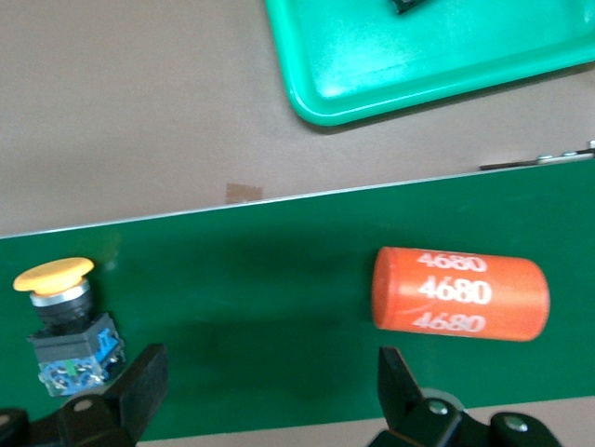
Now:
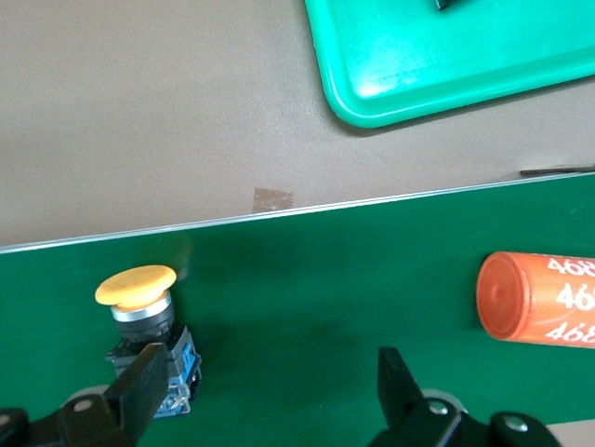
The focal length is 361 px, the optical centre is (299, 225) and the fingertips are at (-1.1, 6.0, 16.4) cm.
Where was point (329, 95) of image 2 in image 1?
[290, 96]
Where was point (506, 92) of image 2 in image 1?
[461, 90]
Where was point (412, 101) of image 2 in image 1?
[370, 99]
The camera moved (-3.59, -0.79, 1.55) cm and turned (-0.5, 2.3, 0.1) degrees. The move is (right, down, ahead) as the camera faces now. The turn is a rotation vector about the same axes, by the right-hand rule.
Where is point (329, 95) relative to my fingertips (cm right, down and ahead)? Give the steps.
Match in image 1: (290, 96)
Lens distortion: small
Corrected for the turn = (290, 96) rotated by (0.5, -2.3, -0.1) degrees = (275, 92)
Parallax in x = 275 - 329 = -54 px
Pixels from centre = 275 - 299 = -24 px
Depth = (focal length * move right - pixels from centre * move ahead) / parallax = (361 * (-3.59) - (-24) * 1.55) / (-54) = (-1295.99 - (-37.2)) / (-54) = -1258.79 / (-54) = 23.3 cm
Right of the camera = (x - centre x) * depth / focal length = (329 - 299) * 23.3 / 361 = 1.9 cm
Down from the camera = (y - centre y) * depth / focal length = (95 - 225) * 23.3 / 361 = -8.4 cm
Offset = (right, down, depth) - fingertips = (1.9, -8.4, 23.3) - (-1.1, 6.0, 16.4) = (3.0, -14.4, 6.9) cm
Would the fingertips close on that exact spot? no
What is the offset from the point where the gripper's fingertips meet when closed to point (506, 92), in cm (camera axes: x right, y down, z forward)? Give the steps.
Match in image 1: (461, 90)
Lens distortion: small
Corrected for the turn = (461, 90) rotated by (0.5, -2.3, -0.1) degrees = (444, 88)
Parallax in x = 444 - 506 = -62 px
Pixels from centre = 444 - 299 = 145 px
Depth = (focal length * move right - pixels from centre * move ahead) / parallax = (361 * (-3.59) - 145 * 1.55) / (-62) = (-1295.99 - 224.75) / (-62) = -1520.74 / (-62) = 24.5 cm
Right of the camera: about 14.2 cm
Down from the camera: about -9.1 cm
Offset = (right, down, depth) - fingertips = (14.2, -9.1, 24.5) - (-1.1, 6.0, 16.4) = (15.3, -15.1, 8.1) cm
Would the fingertips close on that exact spot? no
